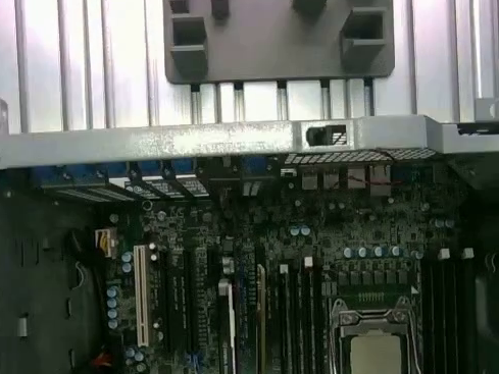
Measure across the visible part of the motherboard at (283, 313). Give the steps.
Actual size ≈ 31.4 cm
Edges: (107, 318), (471, 308)
Size in pixels = √((471 - 107)² + (318 - 308)²) = 364 px
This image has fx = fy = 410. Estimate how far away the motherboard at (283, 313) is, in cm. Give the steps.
Distance = focal length · actual size / size in pixels = 410 · 31.4 / 364 = 35.4 cm
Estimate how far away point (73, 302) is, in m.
0.31
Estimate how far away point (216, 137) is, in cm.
20.1
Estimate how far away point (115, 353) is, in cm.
33.6
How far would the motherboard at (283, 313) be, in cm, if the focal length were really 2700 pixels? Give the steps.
Distance = focal length · actual size / size in pixels = 2700 · 31.4 / 364 = 232.9 cm
